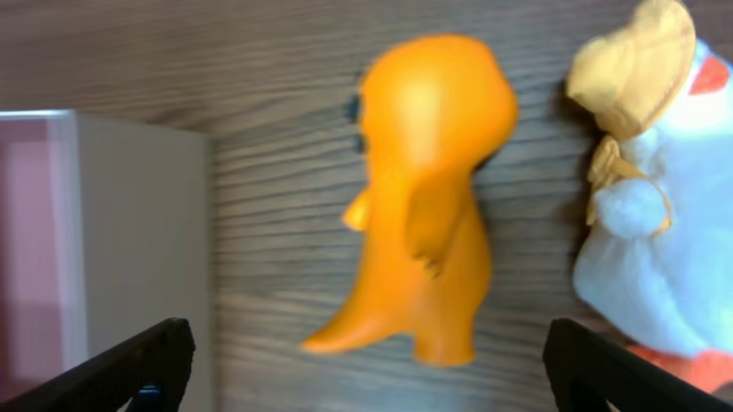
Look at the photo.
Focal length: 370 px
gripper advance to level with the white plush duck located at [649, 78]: 67 millimetres.
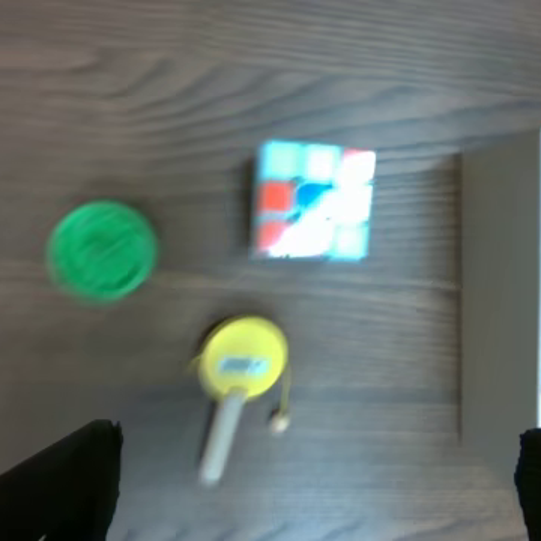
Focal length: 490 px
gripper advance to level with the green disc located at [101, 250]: 169 millimetres.
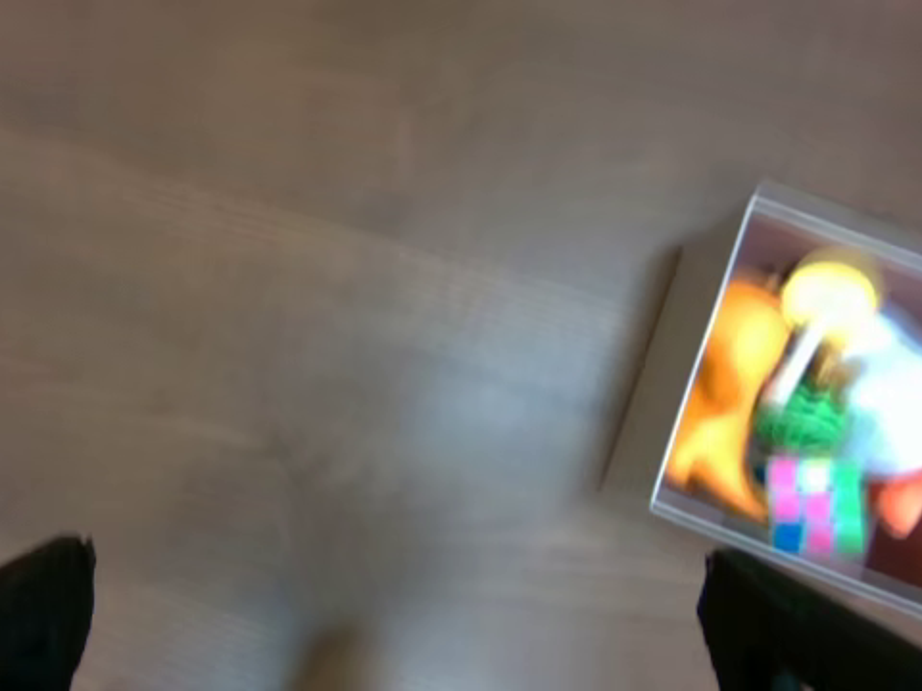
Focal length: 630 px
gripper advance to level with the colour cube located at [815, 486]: 230 millimetres.
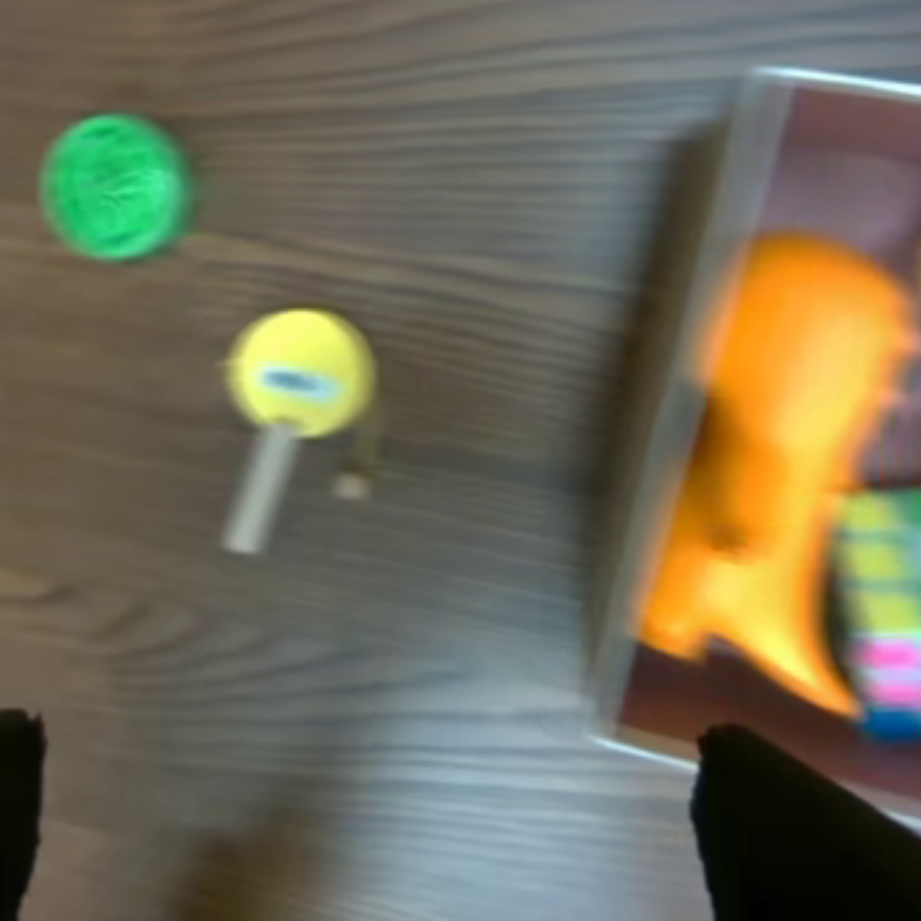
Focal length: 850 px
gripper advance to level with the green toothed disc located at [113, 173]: 256 millimetres.
